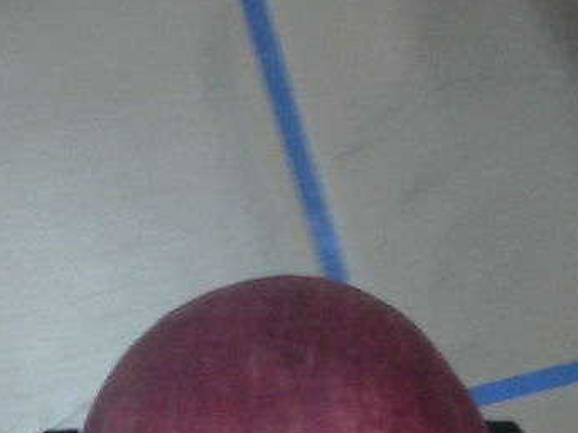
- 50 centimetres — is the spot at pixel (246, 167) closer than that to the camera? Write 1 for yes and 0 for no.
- 1
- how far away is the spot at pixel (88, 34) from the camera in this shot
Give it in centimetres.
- Roughly 31.3 centimetres.
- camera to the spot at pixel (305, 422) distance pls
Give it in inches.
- Looks like 4.8 inches.
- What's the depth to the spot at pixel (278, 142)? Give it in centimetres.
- Depth: 32.3 centimetres.
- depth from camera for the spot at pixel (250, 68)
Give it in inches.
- It's 12.4 inches away.
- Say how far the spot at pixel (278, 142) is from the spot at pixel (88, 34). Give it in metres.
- It comes to 0.090 metres.
